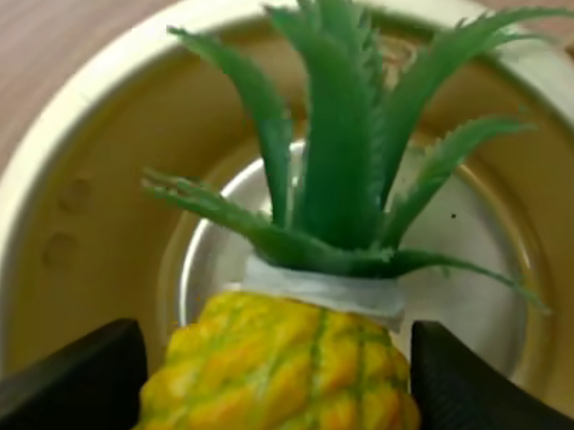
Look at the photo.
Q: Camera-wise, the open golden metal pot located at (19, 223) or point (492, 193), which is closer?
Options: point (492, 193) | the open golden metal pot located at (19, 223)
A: the open golden metal pot located at (19, 223)
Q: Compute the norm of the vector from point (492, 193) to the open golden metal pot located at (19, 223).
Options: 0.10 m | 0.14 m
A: 0.14 m
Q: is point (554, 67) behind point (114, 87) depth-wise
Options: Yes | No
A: No
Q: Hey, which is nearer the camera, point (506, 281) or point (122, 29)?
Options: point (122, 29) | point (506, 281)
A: point (506, 281)
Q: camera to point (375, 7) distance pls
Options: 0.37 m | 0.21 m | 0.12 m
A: 0.12 m
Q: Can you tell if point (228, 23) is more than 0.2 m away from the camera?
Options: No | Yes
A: No
